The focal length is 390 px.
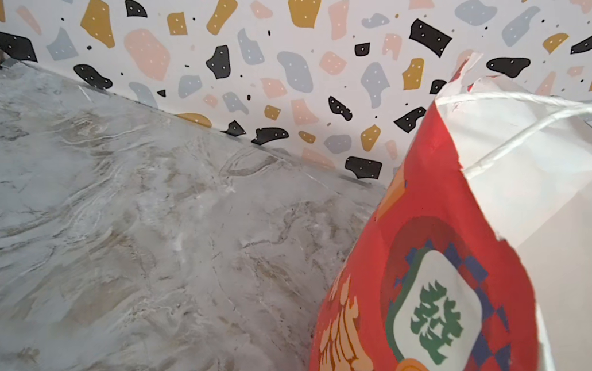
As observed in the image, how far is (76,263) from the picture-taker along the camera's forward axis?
337 mm

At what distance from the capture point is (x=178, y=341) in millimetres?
319

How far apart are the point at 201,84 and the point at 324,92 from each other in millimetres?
167

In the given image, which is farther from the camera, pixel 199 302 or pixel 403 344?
pixel 199 302

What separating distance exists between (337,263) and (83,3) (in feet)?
1.379

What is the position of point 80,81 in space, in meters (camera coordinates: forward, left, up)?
(0.533, 0.296, 0.130)

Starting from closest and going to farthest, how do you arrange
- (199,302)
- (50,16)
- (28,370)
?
(28,370) < (199,302) < (50,16)

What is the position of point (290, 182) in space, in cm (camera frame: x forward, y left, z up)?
(51.4, 0.7, 0.1)

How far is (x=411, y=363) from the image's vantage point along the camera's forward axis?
141 millimetres

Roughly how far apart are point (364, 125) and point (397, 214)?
1.307 ft

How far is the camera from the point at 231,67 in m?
0.510

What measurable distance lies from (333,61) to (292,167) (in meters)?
0.141

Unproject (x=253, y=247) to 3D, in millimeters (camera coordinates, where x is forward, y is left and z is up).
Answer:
(417, 46, -65)

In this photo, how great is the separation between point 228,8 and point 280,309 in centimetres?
33.1

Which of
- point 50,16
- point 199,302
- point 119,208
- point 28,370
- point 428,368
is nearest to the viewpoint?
point 428,368

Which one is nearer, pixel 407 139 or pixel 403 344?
pixel 403 344

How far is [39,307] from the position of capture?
0.302 m

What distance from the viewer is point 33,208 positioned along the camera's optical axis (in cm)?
36.0

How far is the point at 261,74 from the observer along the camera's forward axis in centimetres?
51.6

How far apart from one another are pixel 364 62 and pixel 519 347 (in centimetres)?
44.1

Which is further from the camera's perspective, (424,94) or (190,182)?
(424,94)

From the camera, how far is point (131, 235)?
0.376 m

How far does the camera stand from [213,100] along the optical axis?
1.772ft
